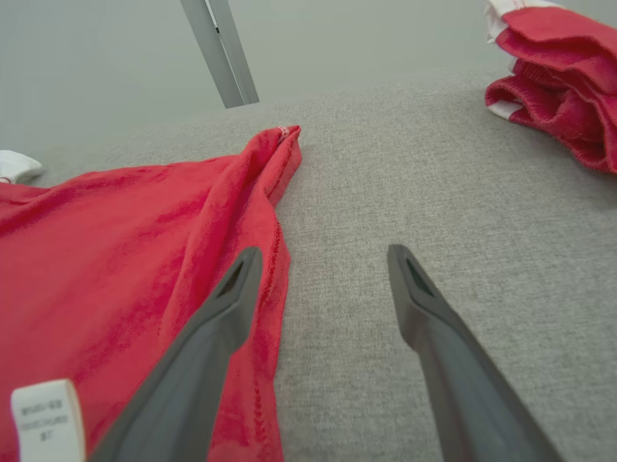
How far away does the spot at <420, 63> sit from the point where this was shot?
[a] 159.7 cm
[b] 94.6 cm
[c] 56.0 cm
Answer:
[c]
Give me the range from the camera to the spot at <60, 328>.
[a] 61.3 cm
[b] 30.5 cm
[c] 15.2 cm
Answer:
[c]
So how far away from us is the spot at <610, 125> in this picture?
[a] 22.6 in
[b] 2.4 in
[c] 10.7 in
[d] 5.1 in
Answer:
[d]
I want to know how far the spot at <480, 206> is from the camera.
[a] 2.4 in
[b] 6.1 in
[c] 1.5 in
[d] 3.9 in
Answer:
[b]
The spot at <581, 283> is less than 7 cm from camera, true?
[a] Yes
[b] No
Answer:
[b]
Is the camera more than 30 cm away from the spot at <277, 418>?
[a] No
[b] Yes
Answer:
[a]
